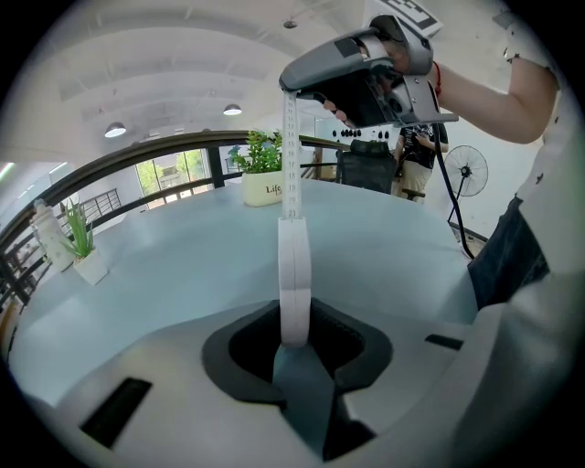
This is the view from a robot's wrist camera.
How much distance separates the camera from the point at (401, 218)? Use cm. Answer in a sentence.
Looking through the camera, the point at (401, 218) is about 26.7 cm away.
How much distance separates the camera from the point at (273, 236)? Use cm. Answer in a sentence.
Looking through the camera, the point at (273, 236) is about 21.0 cm away.
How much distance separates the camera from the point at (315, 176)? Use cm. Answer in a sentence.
Looking through the camera, the point at (315, 176) is about 347.2 cm away.
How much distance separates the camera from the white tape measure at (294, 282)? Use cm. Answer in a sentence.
Looking through the camera, the white tape measure at (294, 282) is about 9.0 cm away.
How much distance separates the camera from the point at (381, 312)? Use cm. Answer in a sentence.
Looking through the camera, the point at (381, 312) is about 9.9 cm away.
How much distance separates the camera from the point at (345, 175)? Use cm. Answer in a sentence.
Looking through the camera, the point at (345, 175) is about 127.7 cm away.
